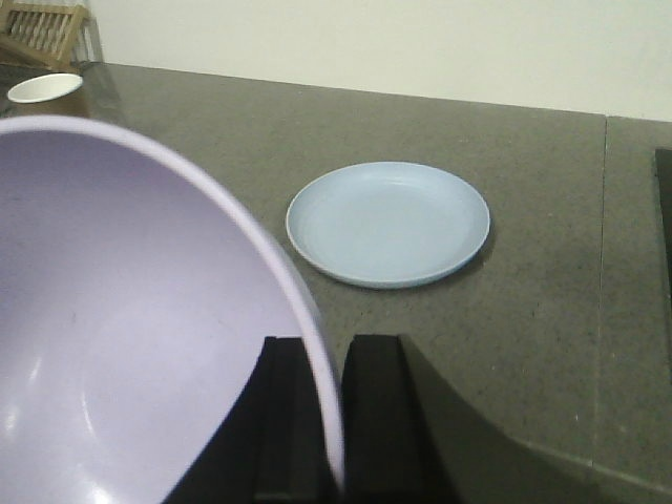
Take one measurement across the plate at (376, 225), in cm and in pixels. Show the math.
Actual size: about 22.0 cm
Edges: (286, 225), (488, 225)
Apparent size = 488 - 286 = 202 px
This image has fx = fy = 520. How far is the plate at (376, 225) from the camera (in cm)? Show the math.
Depth = focal length * actual size / apparent size = 520 * 22.0 / 202 = 56.6 cm
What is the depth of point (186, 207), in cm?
13.0
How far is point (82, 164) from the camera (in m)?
0.12
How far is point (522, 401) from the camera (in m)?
0.42
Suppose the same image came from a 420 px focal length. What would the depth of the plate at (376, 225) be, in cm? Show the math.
Depth = focal length * actual size / apparent size = 420 * 22.0 / 202 = 45.7 cm
